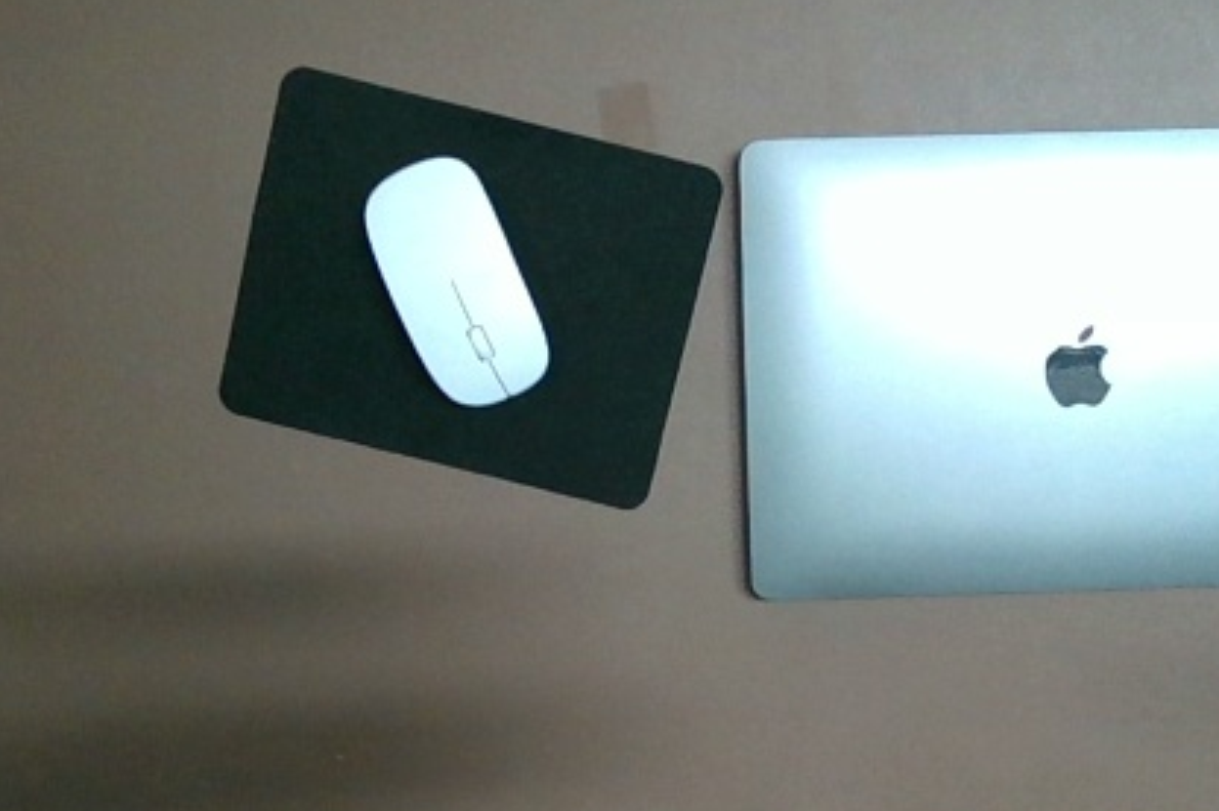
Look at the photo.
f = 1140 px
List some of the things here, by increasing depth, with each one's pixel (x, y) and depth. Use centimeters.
- white computer mouse: [443, 256]; 49.9 cm
- black mouse pad: [610, 241]; 52.0 cm

